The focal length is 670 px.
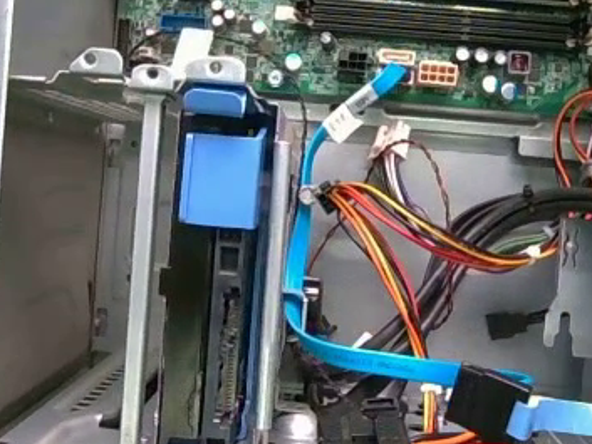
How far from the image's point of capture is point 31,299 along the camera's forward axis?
265 millimetres

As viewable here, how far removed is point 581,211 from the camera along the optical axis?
0.892 ft

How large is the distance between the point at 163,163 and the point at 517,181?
0.205 m

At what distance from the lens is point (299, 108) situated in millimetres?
332

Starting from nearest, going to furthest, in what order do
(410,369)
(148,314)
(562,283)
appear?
(148,314), (410,369), (562,283)

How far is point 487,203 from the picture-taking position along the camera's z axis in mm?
298

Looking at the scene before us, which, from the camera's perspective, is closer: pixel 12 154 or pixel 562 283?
pixel 12 154

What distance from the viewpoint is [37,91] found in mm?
216

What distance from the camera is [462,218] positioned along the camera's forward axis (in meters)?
0.299

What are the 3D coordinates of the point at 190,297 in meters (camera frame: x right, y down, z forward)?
(-0.031, 0.022, 0.197)

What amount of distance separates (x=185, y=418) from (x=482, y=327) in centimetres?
19.5

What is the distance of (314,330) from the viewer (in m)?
0.322

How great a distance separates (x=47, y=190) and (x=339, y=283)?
148mm

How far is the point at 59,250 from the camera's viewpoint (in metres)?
0.294

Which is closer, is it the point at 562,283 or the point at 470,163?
the point at 562,283

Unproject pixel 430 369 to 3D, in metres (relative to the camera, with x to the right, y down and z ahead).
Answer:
(0.047, 0.051, 0.232)

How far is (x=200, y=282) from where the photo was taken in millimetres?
197

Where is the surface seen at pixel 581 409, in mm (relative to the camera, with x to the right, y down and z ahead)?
(67, 44, 154)

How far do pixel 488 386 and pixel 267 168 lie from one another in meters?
0.089

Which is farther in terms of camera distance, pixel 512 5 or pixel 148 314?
pixel 512 5

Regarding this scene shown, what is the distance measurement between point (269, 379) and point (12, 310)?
0.348 ft

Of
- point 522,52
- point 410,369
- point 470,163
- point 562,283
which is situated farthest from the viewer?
point 470,163

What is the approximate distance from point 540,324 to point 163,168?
9.08 inches
